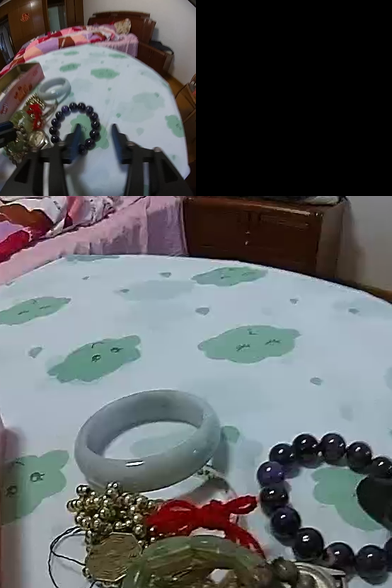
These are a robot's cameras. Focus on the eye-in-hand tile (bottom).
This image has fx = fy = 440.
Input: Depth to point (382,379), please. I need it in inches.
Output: Roughly 10.4 inches from the viewpoint.
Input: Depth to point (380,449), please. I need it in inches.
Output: Roughly 8.5 inches from the viewpoint.
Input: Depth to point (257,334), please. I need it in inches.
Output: Roughly 12.3 inches from the viewpoint.
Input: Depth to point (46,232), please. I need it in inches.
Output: Roughly 46.5 inches from the viewpoint.
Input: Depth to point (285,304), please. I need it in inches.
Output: Roughly 13.8 inches from the viewpoint.
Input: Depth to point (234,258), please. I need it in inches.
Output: Roughly 63.1 inches from the viewpoint.
